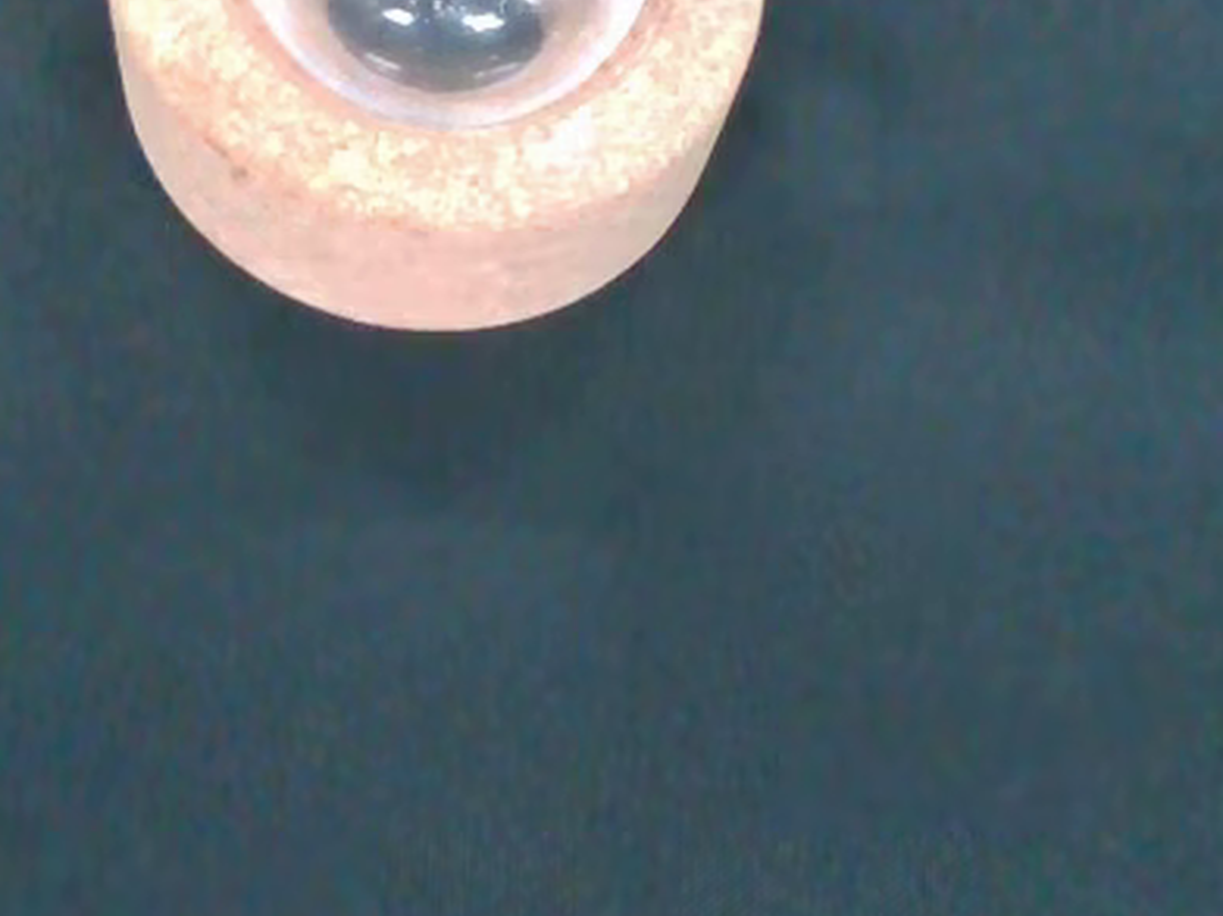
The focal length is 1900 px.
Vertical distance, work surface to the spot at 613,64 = 30mm.
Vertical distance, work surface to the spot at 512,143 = 29mm.
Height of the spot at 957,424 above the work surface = 0mm.
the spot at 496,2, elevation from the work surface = 37mm.
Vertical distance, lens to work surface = 220mm.
